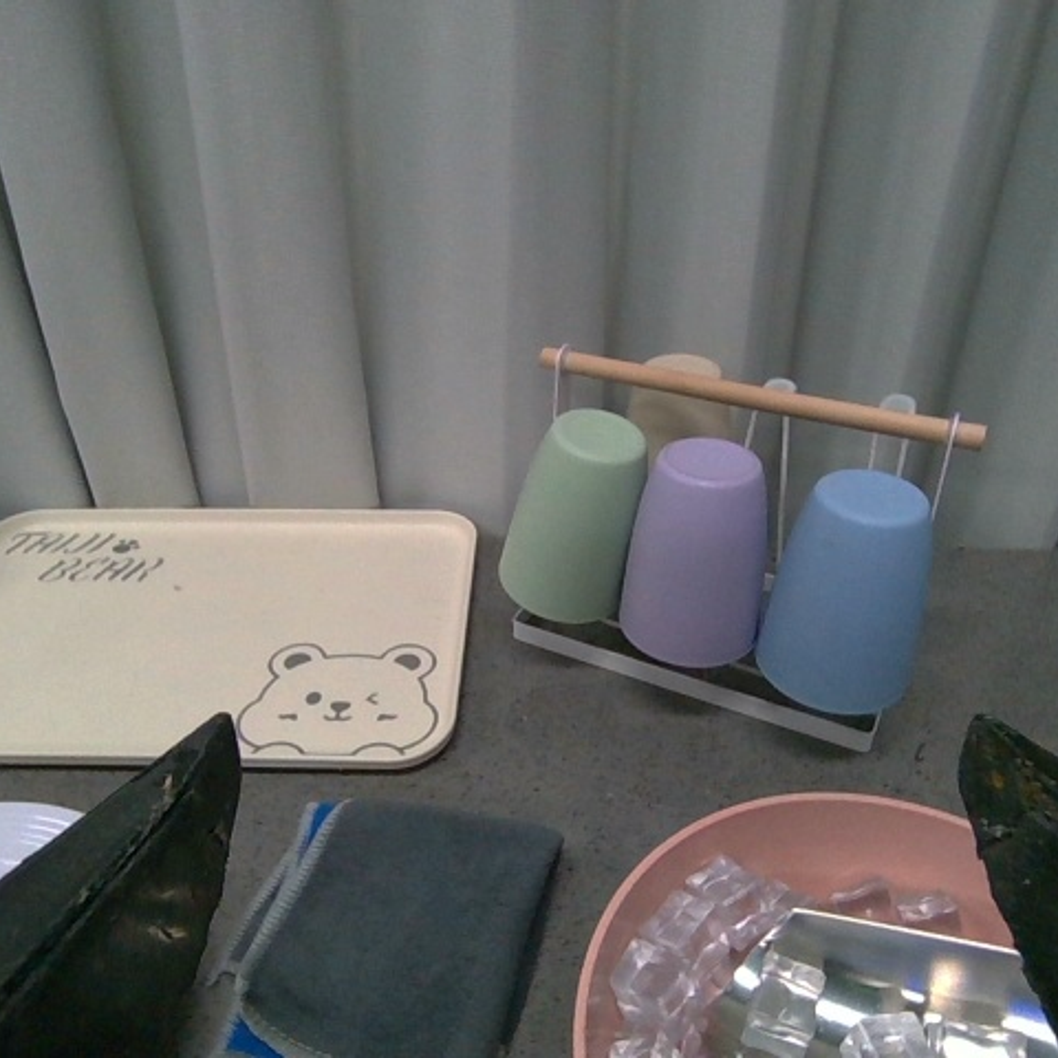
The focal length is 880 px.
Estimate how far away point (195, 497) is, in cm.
71.0
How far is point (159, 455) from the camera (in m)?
0.678
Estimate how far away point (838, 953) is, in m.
0.294
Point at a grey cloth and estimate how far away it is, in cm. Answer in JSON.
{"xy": [411, 904], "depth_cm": 38.3}
